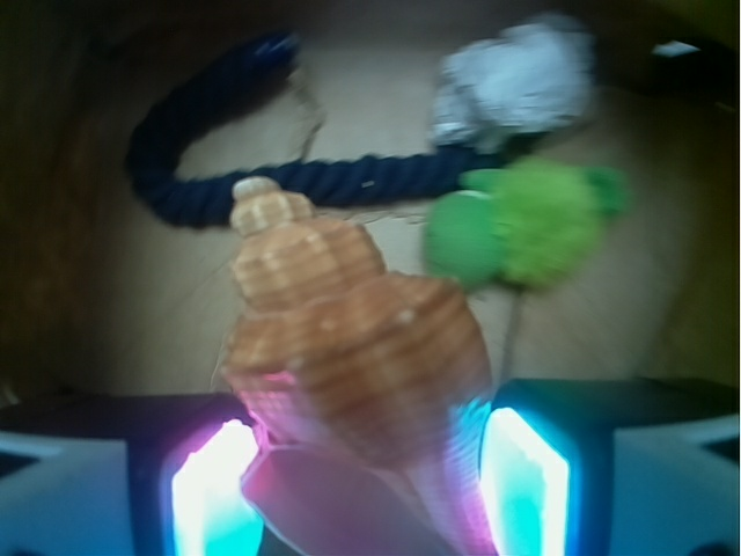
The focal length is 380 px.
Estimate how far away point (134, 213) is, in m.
0.165
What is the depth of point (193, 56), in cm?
16.6
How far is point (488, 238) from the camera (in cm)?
12.6
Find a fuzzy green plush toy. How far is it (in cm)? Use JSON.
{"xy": [523, 222], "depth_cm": 12.2}
